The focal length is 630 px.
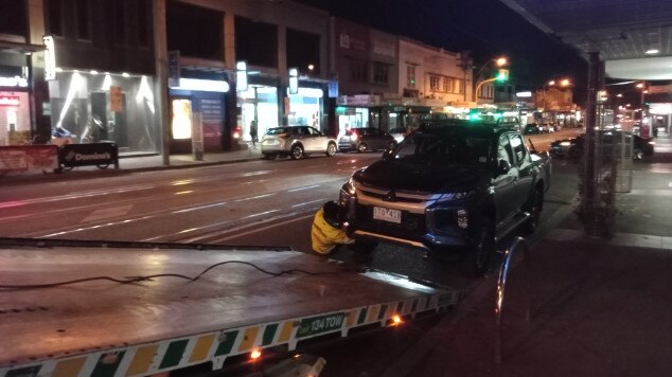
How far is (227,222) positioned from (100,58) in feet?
64.0

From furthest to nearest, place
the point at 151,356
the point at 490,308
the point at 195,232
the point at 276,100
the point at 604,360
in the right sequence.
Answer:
the point at 276,100
the point at 195,232
the point at 490,308
the point at 604,360
the point at 151,356

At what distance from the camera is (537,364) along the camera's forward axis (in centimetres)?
480

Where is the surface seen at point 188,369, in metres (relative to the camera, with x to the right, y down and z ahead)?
(-0.80, 0.98, 3.39)

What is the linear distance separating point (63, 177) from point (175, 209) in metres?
9.70

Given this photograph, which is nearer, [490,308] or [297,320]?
[297,320]

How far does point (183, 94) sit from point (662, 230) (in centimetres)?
2693

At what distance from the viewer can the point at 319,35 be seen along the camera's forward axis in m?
42.9

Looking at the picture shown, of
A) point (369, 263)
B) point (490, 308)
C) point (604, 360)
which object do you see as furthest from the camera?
point (369, 263)

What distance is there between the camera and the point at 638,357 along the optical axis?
489cm

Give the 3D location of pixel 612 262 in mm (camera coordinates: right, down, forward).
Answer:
(3497, 933, 7957)

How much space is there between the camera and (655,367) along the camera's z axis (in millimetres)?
4684

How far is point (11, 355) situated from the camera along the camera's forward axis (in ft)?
8.54

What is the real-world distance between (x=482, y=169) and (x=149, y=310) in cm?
552

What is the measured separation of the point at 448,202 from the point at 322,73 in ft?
123

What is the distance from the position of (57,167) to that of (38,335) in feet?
67.2

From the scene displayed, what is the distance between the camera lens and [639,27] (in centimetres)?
1062

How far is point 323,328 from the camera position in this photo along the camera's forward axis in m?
4.16

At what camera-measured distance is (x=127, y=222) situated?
11492 mm

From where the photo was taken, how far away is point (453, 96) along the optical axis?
62781 mm

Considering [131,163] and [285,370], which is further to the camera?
[131,163]

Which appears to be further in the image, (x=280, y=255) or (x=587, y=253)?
(x=587, y=253)

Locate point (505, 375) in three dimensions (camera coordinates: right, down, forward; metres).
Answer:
(1.24, 1.38, 4.62)
